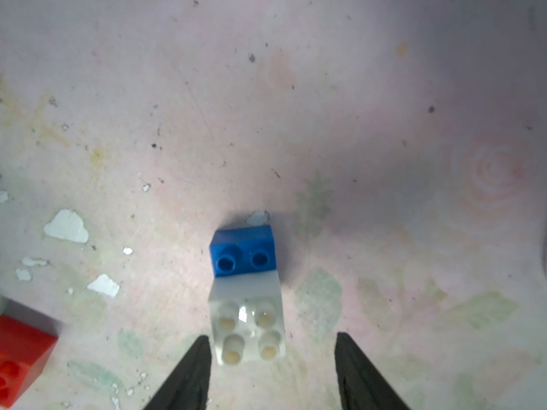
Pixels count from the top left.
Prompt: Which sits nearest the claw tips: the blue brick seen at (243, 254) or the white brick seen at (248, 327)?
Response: the white brick

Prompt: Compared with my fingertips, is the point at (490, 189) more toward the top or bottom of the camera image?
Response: top

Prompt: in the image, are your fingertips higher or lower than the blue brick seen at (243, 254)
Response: lower

